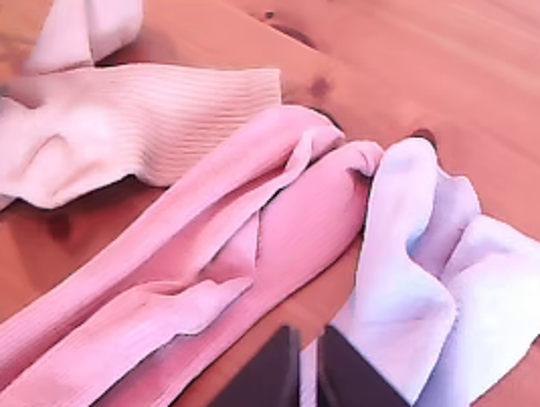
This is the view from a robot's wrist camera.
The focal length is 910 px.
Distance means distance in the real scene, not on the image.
Q: distance between the spot at pixel 326,250 and the spot at pixel 365,39?
154 mm.
Of the spot at pixel 365,39 and the spot at pixel 361,197, which sits deeper in the scene?
The spot at pixel 365,39.
Looking at this photo, would you say the spot at pixel 249,278 is nearer to the camera than the spot at pixel 261,41? (Y/N)
Y.
Can you see whether the spot at pixel 247,69 or the spot at pixel 213,300 is farther from the camera?
The spot at pixel 247,69.
What depth does the camera see the spot at pixel 326,250 at?
421 mm.
